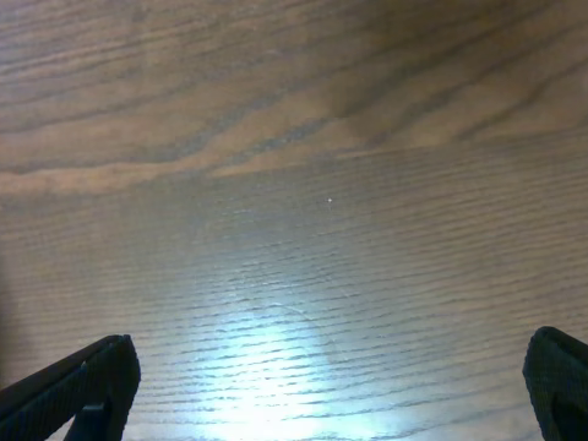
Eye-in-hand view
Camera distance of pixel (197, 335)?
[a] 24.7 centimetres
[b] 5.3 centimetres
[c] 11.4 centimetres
a
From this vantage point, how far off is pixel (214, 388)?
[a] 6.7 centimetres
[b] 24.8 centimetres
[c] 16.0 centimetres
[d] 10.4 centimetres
b
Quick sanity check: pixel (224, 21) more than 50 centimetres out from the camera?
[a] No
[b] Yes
a
